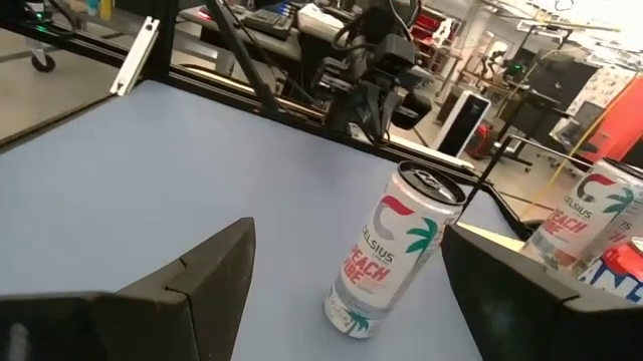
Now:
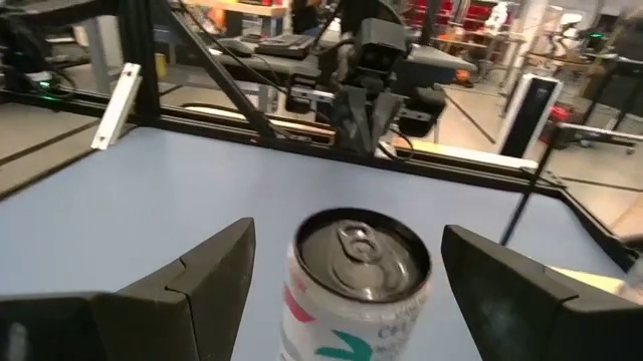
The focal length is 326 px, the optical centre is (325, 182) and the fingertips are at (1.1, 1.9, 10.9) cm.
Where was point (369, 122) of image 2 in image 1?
[379, 112]
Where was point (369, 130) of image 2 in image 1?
[379, 119]
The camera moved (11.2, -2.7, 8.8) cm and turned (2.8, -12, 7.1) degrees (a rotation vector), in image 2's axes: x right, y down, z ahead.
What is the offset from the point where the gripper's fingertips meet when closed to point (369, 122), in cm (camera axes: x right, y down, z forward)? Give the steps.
Same point in image 1: (379, 112)
Lens distortion: small
Corrected for the turn = (379, 112) rotated by (-2.8, 12, -7.1) degrees = (443, 114)
Disparity in x = 443 - 369 = 74 px
Pixels from centre = 443 - 325 = 118 px
Depth = (focal length * move right - pixels from centre * move ahead) / disparity = (326 * 11.2 - 118 * 8.8) / 74 = (3651.2 - 1038.4) / 74 = 2612.8 / 74 = 35.3 cm
Right of the camera = (x - centre x) * depth / focal length = (369 - 325) * 35.3 / 326 = 4.8 cm
Down from the camera = (y - centre y) * depth / focal length = (122 - 182) * 35.3 / 326 = -6.5 cm
Offset = (right, down, depth) - fingertips = (4.8, -6.5, 35.3) - (1.1, 1.9, 10.9) = (3.7, -8.4, 24.4) cm
Between the fingers? no
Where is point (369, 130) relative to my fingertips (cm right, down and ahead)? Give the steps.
Same point in image 1: (379, 119)
Lens distortion: small
Corrected for the turn = (379, 119) rotated by (-2.8, 12, -7.1) degrees = (444, 121)
Disparity in x = 444 - 369 = 75 px
Pixels from centre = 444 - 325 = 119 px
Depth = (focal length * move right - pixels from centre * move ahead) / disparity = (326 * 11.2 - 119 * 8.8) / 75 = (3651.2 - 1047.2) / 75 = 2604 / 75 = 34.7 cm
Right of the camera = (x - centre x) * depth / focal length = (369 - 325) * 34.7 / 326 = 4.7 cm
Down from the camera = (y - centre y) * depth / focal length = (130 - 182) * 34.7 / 326 = -5.5 cm
Offset = (right, down, depth) - fingertips = (4.7, -5.5, 34.7) - (1.1, 1.9, 10.9) = (3.6, -7.4, 23.8) cm
Between the fingers? no
